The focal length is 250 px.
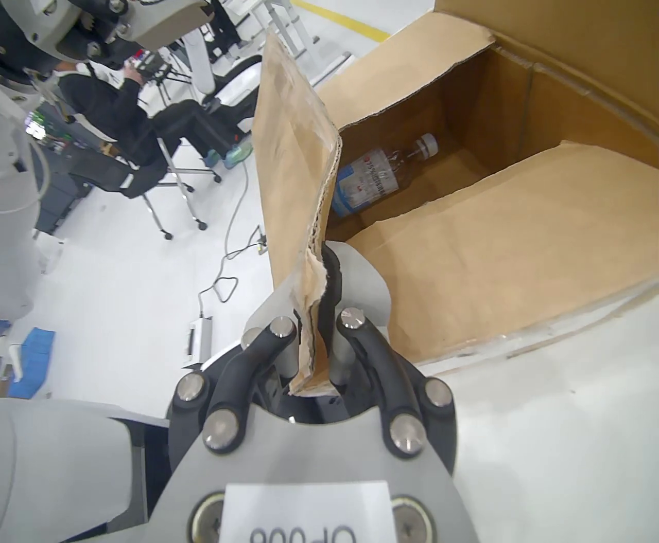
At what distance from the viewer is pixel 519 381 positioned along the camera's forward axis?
0.691ft

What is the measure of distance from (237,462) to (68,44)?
249 millimetres

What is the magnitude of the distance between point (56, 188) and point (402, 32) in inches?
243.16

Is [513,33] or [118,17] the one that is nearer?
[118,17]

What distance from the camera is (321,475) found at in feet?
0.177

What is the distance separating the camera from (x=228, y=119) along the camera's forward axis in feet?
6.189

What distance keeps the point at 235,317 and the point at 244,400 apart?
52.99 inches

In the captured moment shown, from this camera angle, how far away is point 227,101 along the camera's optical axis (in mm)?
1803

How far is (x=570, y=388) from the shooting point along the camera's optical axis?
189 millimetres

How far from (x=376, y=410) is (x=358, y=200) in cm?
30.0

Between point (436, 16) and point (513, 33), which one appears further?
point (436, 16)

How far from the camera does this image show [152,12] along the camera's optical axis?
12.6 cm

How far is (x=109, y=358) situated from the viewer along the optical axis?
1788mm

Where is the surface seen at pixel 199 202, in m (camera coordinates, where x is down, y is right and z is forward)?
(-0.507, -0.970, 2.008)

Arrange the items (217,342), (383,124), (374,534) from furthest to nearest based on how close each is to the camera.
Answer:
(217,342)
(383,124)
(374,534)

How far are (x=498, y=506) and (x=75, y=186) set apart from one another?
6391 mm

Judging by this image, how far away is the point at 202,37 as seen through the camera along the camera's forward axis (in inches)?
61.51

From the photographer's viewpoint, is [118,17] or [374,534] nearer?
[374,534]

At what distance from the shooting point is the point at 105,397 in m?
1.633

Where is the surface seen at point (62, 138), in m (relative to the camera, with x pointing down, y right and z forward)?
(-2.293, -4.595, 4.125)

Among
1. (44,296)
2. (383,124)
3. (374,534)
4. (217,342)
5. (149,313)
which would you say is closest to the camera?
(374,534)

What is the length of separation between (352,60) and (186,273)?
1.933 meters

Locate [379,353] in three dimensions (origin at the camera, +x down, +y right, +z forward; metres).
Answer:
(0.027, 0.018, 0.074)
